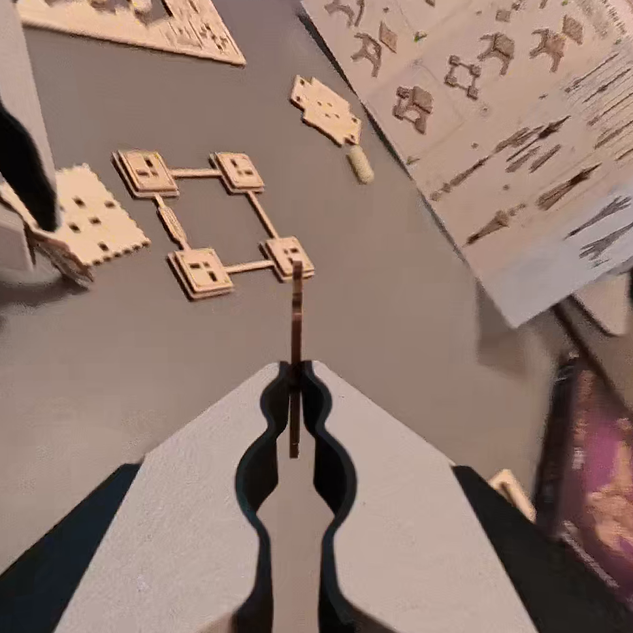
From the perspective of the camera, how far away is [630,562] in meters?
0.308

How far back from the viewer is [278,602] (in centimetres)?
19.0

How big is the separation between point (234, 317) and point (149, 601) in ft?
0.658

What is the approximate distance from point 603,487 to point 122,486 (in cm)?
34.3

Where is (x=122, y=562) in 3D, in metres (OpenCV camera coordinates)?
(-0.028, 0.036, 0.069)

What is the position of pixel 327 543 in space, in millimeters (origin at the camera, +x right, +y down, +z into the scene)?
(2, 35, 74)

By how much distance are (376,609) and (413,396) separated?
246mm

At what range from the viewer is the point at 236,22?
1.355 feet

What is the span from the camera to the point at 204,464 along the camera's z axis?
90mm

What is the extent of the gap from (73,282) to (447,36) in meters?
0.363

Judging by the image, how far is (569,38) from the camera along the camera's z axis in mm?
424

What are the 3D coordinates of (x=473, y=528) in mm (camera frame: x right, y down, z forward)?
(24, 33, 78)

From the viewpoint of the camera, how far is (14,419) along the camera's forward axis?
17.6 cm

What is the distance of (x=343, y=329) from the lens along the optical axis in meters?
0.301

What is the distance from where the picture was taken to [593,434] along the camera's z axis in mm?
362

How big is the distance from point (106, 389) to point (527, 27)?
401mm

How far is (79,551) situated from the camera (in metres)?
0.071

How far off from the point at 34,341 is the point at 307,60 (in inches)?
13.18
